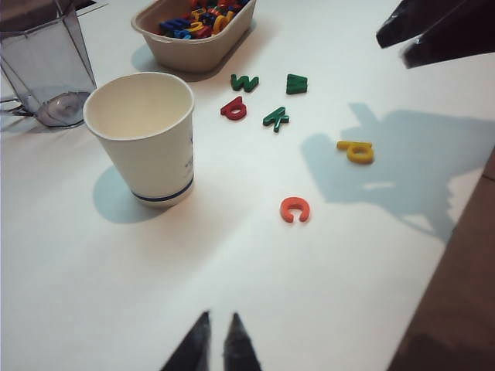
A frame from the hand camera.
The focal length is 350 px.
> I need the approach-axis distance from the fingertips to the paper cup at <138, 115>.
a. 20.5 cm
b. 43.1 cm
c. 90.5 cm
a
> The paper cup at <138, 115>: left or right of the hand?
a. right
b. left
b
